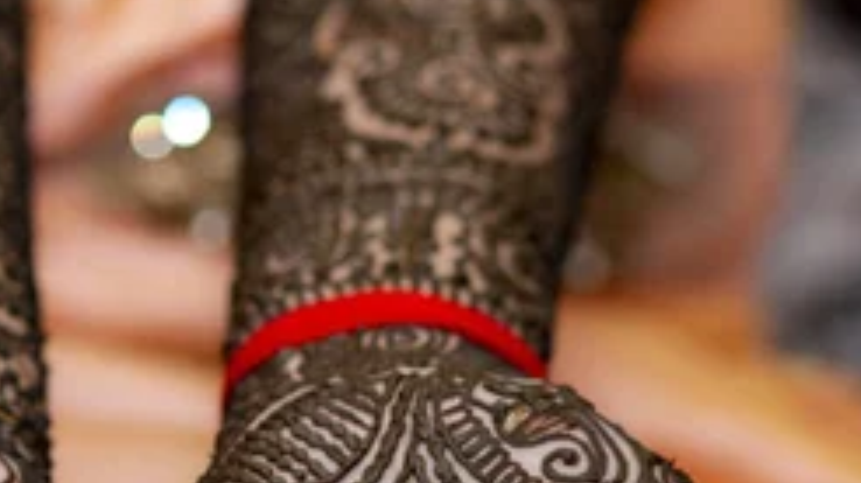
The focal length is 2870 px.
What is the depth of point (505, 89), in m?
0.628
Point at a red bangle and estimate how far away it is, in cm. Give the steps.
Position in the image: (379, 320)
Endpoints: (232, 351), (533, 348)
Span in pixels = √((533 - 232)² + (351 - 348)²) = 301 px
Real span ≈ 5.9 cm
Depth = focal length × real span / span in pixels = 2870 × 5.9 / 301 = 56.3 cm
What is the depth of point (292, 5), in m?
0.657
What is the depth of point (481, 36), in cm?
63.7
